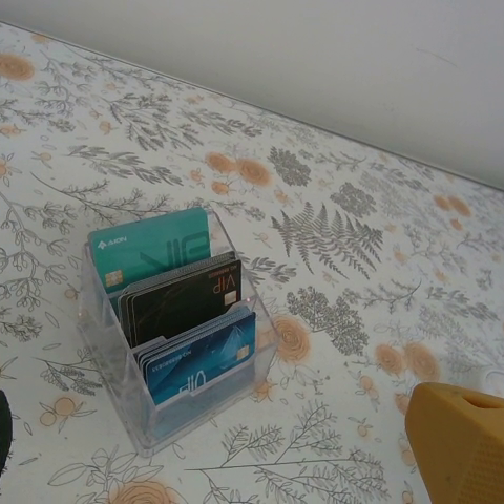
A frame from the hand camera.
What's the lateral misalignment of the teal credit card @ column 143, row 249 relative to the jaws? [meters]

Close to 0.038 m left.

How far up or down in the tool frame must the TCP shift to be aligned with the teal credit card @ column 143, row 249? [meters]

The gripper should go 0.037 m down.

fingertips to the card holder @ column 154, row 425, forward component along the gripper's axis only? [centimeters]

9.7 cm more.

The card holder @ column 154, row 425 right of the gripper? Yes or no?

No

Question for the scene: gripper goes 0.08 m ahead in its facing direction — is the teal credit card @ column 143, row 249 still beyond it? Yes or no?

Yes

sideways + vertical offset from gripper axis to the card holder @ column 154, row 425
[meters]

Move 0.027 m left and 0.115 m down.

